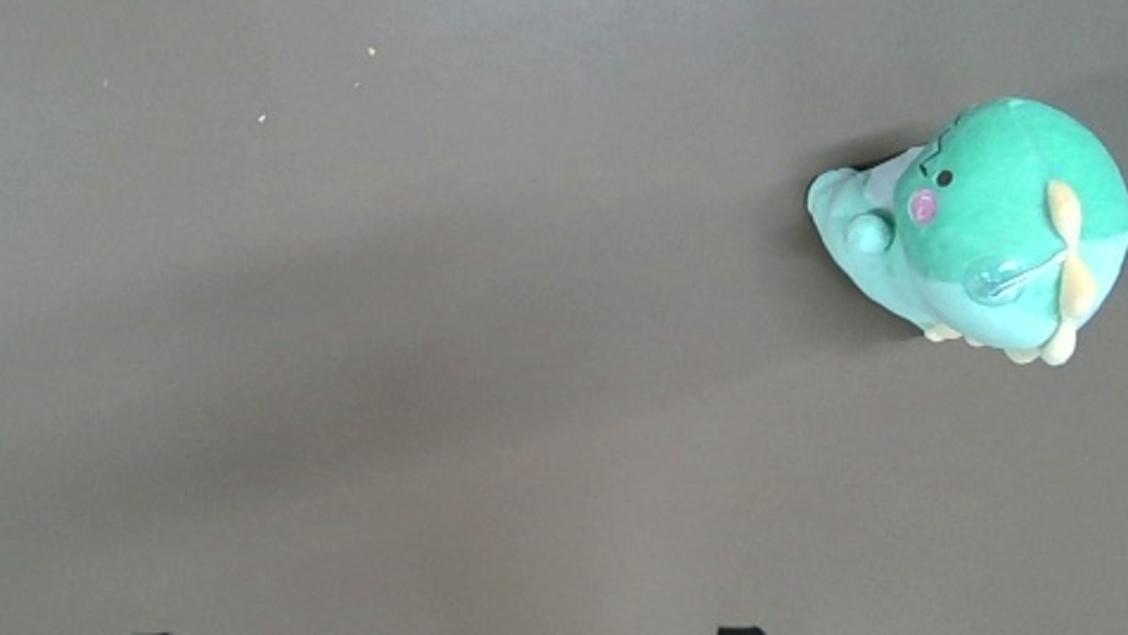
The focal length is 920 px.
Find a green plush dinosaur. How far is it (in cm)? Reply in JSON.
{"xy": [977, 228], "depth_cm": 42.8}
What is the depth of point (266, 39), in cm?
56.0
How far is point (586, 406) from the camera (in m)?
0.625
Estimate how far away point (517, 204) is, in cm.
58.9
